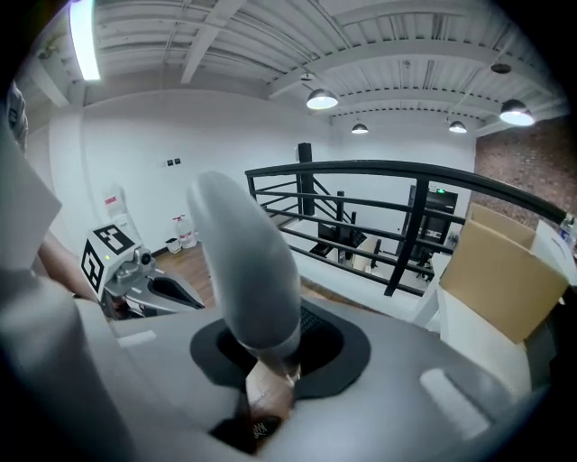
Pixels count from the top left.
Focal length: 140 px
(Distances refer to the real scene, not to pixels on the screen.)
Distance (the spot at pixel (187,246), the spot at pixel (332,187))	16.6 ft
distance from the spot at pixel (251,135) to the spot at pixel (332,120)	13.1 ft
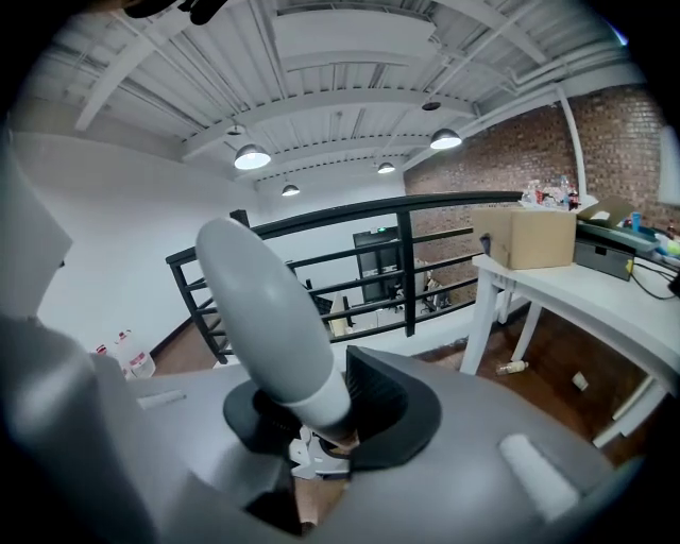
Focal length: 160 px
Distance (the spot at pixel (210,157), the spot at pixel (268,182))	8.4 ft
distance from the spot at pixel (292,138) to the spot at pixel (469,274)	18.1 ft
